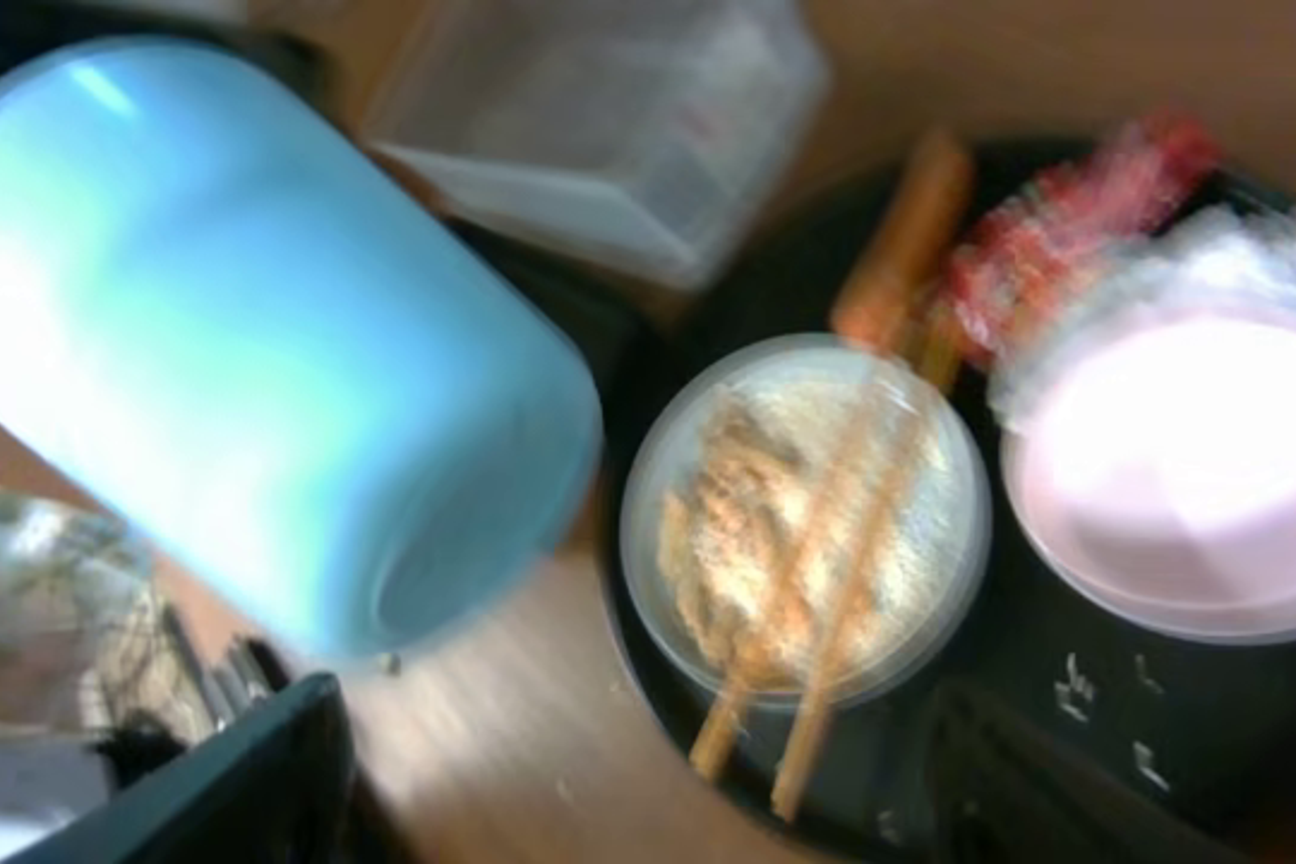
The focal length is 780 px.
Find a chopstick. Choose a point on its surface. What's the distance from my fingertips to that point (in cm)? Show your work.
Where the fingertips would meet: at (622, 715), depth ≈ 9.5 cm
Chopstick: at (937, 358), depth ≈ 39.3 cm
Forward = object depth - fingertip depth = 39.3 - 9.5 = 29.8 cm
Right of the fingertips ≈ 15.9 cm
Down from the fingertips ≈ -7.0 cm
Distance = sqrt(forward^2 + right^2 + down^2) = sqrt(29.8^2 + 15.9^2 + (-7.0)^2) = 34.5 cm
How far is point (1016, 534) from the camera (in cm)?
34.6
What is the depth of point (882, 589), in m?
0.364
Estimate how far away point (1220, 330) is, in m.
0.307
